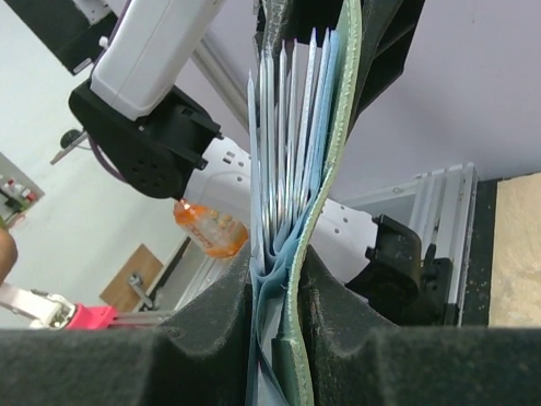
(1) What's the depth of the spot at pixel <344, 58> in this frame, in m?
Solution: 0.118 metres
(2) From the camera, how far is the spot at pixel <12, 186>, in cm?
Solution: 245.3 centimetres
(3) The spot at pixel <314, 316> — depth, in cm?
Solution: 8.6 centimetres
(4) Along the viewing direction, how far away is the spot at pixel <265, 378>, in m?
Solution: 0.094 metres
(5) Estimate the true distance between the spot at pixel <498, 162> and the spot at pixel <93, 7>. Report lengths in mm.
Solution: 982 millimetres
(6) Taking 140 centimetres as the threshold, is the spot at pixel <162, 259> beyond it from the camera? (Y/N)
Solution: Y
